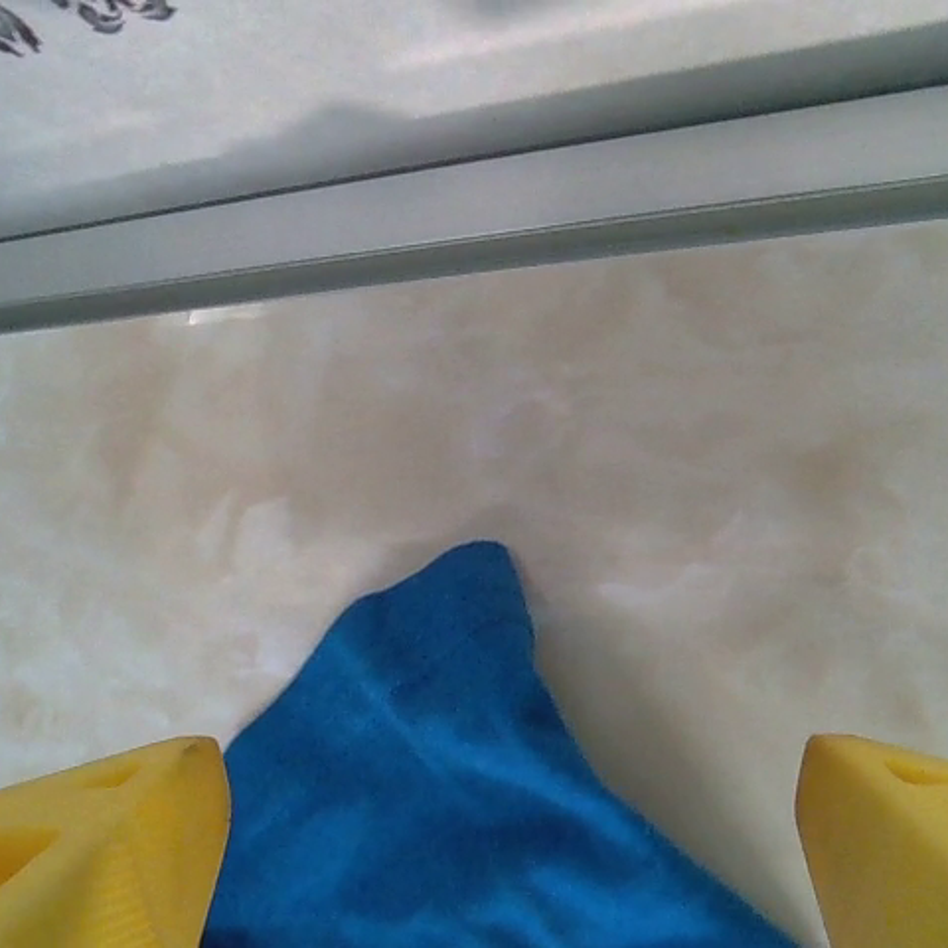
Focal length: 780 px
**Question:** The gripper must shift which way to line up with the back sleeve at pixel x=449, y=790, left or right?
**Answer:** Left

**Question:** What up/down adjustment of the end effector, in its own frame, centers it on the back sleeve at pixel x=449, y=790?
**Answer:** Down 35 millimeters

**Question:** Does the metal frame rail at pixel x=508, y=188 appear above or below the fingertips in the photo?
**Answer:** Above

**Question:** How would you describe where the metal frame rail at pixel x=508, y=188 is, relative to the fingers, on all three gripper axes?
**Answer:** Left 0 millimeters, up 57 millimeters and forward 112 millimeters

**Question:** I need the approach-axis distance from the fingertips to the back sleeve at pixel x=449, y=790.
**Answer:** About 30 millimeters

